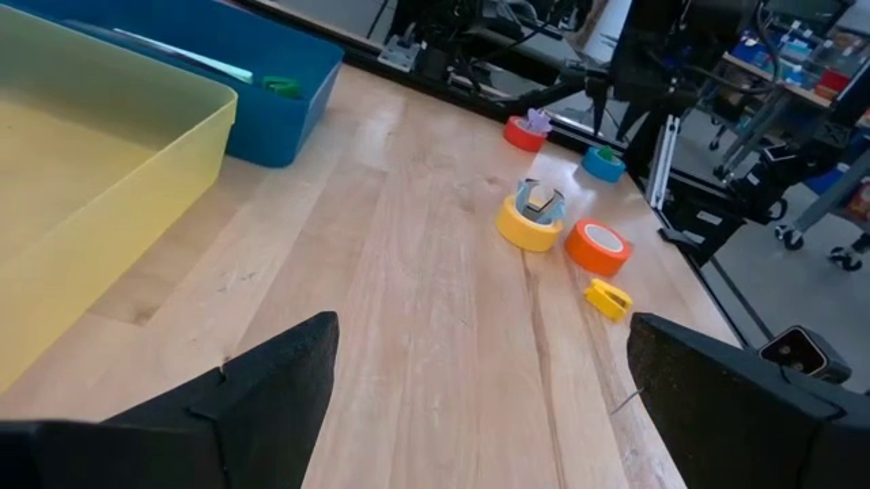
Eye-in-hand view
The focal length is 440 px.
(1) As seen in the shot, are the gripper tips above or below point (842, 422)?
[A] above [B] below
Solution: [A] above
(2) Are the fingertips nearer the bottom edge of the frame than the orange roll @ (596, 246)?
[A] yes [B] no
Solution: [A] yes
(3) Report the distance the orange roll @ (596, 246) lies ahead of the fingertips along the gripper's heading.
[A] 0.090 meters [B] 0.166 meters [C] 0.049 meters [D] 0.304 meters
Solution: [D] 0.304 meters
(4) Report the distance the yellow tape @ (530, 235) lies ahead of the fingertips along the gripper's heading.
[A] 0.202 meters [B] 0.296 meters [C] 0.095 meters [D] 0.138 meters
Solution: [B] 0.296 meters
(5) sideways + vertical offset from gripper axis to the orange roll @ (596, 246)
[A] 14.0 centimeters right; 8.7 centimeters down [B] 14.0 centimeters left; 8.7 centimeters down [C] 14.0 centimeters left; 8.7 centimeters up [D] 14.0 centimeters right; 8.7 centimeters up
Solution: [A] 14.0 centimeters right; 8.7 centimeters down
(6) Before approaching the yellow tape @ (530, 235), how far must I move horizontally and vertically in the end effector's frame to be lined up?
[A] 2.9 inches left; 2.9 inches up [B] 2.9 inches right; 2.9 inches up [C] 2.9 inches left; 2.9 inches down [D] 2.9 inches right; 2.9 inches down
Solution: [D] 2.9 inches right; 2.9 inches down
